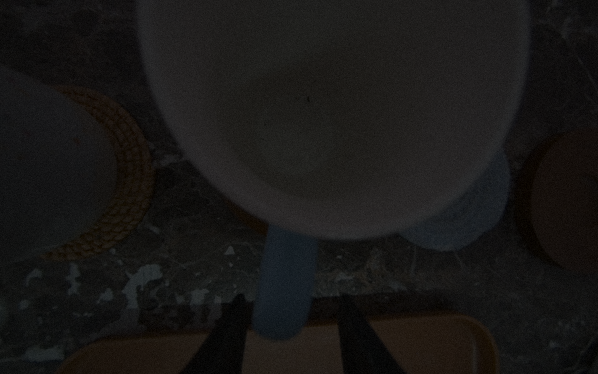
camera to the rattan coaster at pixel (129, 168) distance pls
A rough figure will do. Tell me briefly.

0.14 m from the camera.

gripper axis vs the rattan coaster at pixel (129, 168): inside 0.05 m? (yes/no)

No.

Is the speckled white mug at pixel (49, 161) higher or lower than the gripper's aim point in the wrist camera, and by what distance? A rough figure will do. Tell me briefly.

Move 0.06 m up.

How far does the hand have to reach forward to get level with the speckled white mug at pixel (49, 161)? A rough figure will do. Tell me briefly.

Still 0.02 m.

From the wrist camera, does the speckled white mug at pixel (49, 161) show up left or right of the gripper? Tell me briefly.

Left, as far as I can tell.

